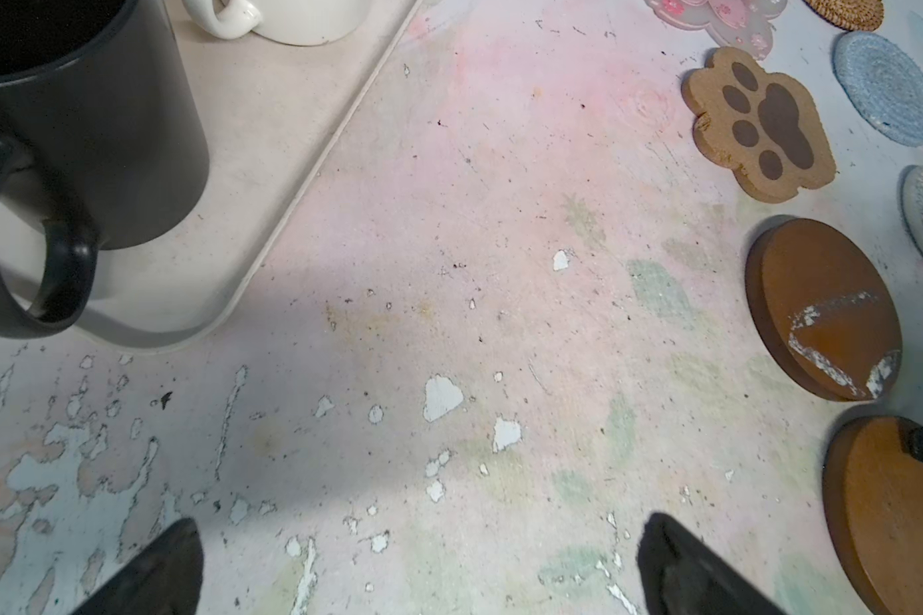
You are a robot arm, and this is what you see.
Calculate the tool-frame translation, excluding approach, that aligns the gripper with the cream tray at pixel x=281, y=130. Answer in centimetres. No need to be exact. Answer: Left by 7 centimetres, then up by 4 centimetres
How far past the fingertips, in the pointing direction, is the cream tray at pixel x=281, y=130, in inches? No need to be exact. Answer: Roughly 7 inches
